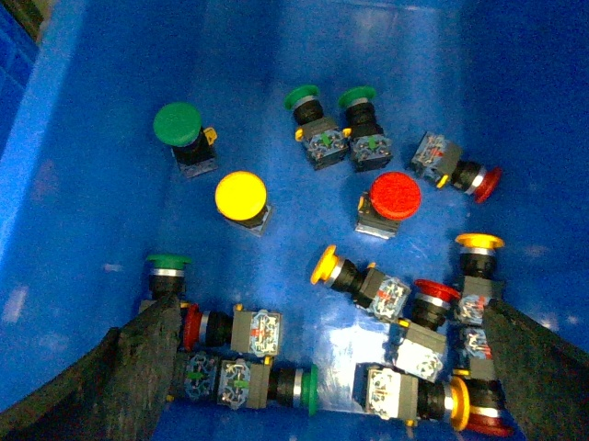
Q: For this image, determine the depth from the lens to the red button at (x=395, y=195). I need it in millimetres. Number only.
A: 275
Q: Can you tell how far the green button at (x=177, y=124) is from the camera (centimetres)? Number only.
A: 28.5
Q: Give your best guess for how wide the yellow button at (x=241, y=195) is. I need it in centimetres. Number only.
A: 3.9
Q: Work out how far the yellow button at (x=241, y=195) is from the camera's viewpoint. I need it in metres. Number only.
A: 0.272
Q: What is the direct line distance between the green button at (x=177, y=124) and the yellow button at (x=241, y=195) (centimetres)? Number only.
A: 7.8
